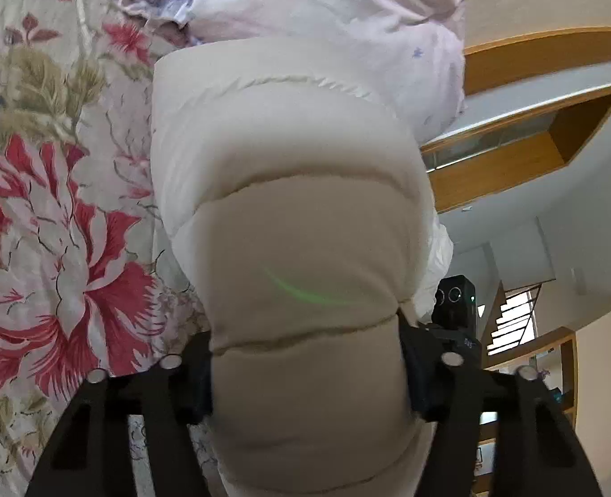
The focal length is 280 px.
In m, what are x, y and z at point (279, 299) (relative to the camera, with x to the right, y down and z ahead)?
(-0.008, 0.015, 0.081)

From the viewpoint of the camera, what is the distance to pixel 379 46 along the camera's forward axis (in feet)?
0.822

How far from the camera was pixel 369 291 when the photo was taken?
0.285 ft

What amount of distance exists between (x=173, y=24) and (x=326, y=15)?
14.8 cm

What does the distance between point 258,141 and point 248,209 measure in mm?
23

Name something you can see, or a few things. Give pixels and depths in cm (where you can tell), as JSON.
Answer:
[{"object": "floral bedspread", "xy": [46, 223]}, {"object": "cream quilted puffer jacket", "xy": [296, 223], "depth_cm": 8.4}]

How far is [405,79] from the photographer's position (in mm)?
305

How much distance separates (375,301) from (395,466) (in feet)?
0.203

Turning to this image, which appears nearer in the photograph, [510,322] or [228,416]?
[228,416]

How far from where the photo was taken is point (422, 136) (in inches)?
17.49

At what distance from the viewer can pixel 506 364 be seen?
65.08 inches

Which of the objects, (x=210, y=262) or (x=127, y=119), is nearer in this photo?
(x=210, y=262)

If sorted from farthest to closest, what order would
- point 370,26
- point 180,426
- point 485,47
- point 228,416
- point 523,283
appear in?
1. point 523,283
2. point 485,47
3. point 370,26
4. point 228,416
5. point 180,426

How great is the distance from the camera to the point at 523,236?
10.364ft

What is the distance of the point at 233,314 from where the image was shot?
83mm

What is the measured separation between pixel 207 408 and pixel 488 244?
4.448m

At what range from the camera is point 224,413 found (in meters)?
0.073

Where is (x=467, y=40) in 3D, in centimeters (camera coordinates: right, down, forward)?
(33.1, -42.1, 37.1)
